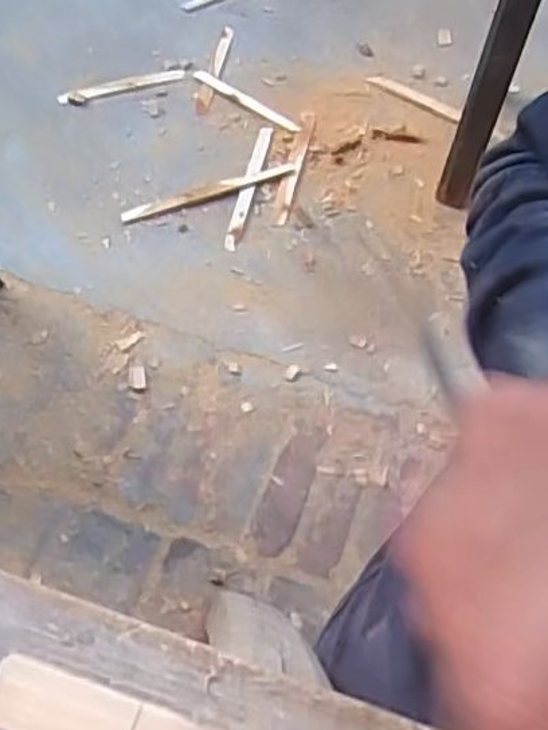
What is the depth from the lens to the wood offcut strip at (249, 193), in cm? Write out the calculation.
Edges: (269, 126), (228, 250)
Physical size across the line of sight ≈ 18.9 cm
Size in the image = √((269 − 228)² + (250 − 126)²) = 131 px
Focal length ≈ 790 px
Depth = focal length × physical size ÷ size in the image = 790 × 18.9 ÷ 131 = 114.0 cm
